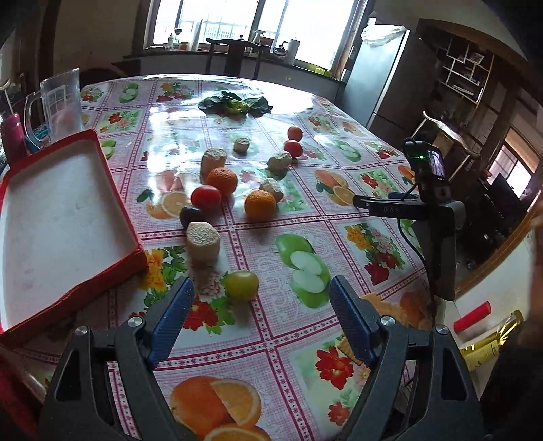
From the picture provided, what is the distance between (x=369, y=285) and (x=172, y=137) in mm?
370

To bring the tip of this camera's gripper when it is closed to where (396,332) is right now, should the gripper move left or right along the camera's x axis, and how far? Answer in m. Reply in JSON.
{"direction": "right", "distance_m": 0.053}

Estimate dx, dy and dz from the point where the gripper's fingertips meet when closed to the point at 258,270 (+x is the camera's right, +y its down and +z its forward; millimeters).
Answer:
(-2, 9, 62)

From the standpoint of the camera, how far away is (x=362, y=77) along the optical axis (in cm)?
129.3

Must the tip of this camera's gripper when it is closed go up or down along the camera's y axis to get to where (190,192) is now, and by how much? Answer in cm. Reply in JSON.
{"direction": "up", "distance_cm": 7.2}

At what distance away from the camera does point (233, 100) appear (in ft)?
1.446

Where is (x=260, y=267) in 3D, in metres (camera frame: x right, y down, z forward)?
(-0.001, 0.042, 0.196)

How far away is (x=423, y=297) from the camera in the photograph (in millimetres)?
209

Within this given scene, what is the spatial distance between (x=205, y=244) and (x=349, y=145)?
436mm

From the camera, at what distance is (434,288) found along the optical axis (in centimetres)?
20.5

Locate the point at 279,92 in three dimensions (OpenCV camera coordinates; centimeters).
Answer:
(5.6, -41.0, 56.6)

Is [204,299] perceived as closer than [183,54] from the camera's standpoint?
Yes

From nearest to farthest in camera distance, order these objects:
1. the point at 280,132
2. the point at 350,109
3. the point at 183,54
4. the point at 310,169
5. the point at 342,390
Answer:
the point at 342,390
the point at 310,169
the point at 280,132
the point at 183,54
the point at 350,109

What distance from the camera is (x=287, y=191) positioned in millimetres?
285

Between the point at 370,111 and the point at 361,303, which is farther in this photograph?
the point at 370,111

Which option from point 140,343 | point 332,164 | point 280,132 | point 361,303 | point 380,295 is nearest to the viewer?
point 140,343

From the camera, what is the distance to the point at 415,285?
22.2 centimetres

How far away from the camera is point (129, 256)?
13.5 cm

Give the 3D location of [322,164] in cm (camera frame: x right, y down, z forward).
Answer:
(11.6, -11.1, 37.3)

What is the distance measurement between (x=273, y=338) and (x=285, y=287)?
0.051 meters

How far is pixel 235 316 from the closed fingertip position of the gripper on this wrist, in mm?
54

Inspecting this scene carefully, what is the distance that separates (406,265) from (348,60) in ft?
6.540

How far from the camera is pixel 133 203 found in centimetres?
20.9

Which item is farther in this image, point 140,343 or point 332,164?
point 332,164

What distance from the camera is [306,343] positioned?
0.152 m

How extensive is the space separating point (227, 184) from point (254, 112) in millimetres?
321
